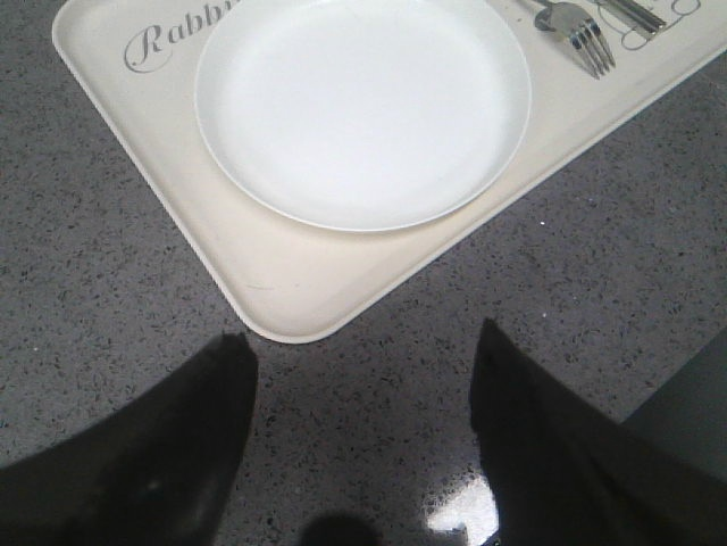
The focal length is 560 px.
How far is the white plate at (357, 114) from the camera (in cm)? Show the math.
Real span: about 18.0 cm
Opposite edges: (197, 115), (528, 115)
Apparent span = 528 - 197 = 331 px
Depth = focal length * real span / apparent span = 560 * 18.0 / 331 = 30.5 cm
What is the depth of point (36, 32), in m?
0.351
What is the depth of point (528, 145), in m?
0.315
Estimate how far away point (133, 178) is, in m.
0.308
